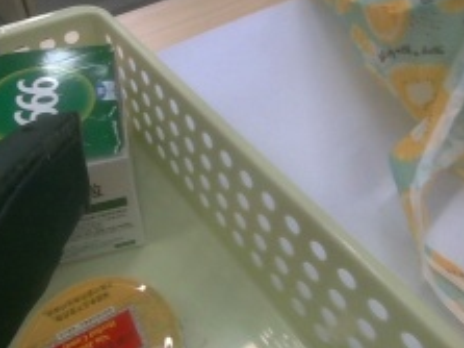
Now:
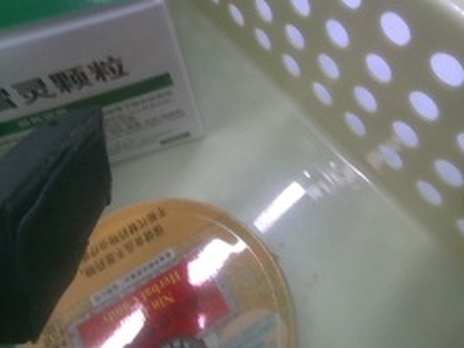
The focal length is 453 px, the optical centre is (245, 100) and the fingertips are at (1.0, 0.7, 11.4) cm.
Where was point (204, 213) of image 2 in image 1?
[137, 285]
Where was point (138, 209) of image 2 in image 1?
[94, 282]
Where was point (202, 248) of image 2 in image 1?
[132, 307]
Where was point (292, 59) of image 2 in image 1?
[204, 196]
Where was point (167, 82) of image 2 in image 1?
[124, 202]
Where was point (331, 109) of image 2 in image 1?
[226, 229]
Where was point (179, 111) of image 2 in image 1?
[130, 223]
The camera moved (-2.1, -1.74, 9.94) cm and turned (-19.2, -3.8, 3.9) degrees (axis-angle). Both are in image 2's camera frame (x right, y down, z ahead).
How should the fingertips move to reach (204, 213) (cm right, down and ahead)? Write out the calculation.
Match in image 1: (137, 285)
Lens distortion: small
Without the rotation = (137, 285) rotated by (19.2, 3.8, -3.9) degrees = (182, 128)
Disparity in y = 128 - 213 = -85 px
Pixels from centre = 128 - 100 = 28 px
Depth = (focal length * move down - pixels from centre * move ahead) / disparity = (453 * (-1.74) - 28 * 9.94) / (-85) = (-788.22 - 278.32) / (-85) = -1066.54 / (-85) = 12.5 cm
Right of the camera = (x - centre x) * depth / focal length = (204 - 245) * 12.5 / 453 = -1.1 cm
Down from the camera = (y - centre y) * depth / focal length = (213 - 100) * 12.5 / 453 = 3.1 cm
From the fingertips = (right, down, depth) - fingertips = (-1.1, 3.1, 12.5) - (1.0, 0.7, 11.4) = (-2.1, 2.4, 1.1) cm
Is that point where the fingertips would close? no
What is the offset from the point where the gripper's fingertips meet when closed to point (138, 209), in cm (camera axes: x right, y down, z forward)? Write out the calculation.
Match in image 1: (94, 282)
Lens distortion: small
Without the rotation = (94, 282) rotated by (19.2, 3.8, -3.9) degrees = (143, 127)
Disparity in y = 127 - 209 = -82 px
Pixels from centre = 127 - 100 = 27 px
Depth = (focal length * move down - pixels from centre * move ahead) / disparity = (453 * (-1.74) - 27 * 9.94) / (-82) = (-788.22 - 268.38) / (-82) = -1056.6 / (-82) = 12.9 cm
Right of the camera = (x - centre x) * depth / focal length = (138 - 245) * 12.9 / 453 = -3.0 cm
Down from the camera = (y - centre y) * depth / focal length = (209 - 100) * 12.9 / 453 = 3.1 cm
From the fingertips = (right, down, depth) - fingertips = (-3.0, 3.1, 12.9) - (1.0, 0.7, 11.4) = (-4.0, 2.4, 1.5) cm
Is that point where the fingertips would close? no
